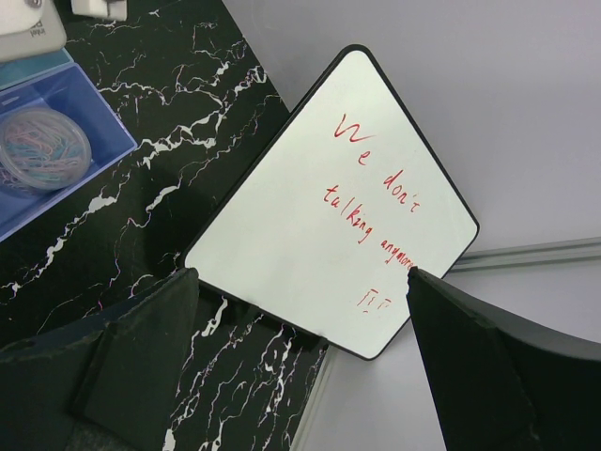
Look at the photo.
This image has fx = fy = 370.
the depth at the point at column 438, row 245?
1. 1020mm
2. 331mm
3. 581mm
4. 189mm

3

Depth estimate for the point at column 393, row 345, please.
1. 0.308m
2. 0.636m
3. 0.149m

2

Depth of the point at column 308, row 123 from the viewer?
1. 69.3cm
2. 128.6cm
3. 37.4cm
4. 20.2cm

3

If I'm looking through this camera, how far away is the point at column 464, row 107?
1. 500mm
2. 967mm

1

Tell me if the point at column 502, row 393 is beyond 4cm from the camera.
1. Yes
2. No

1

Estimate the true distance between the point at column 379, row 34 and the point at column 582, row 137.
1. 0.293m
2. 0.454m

1

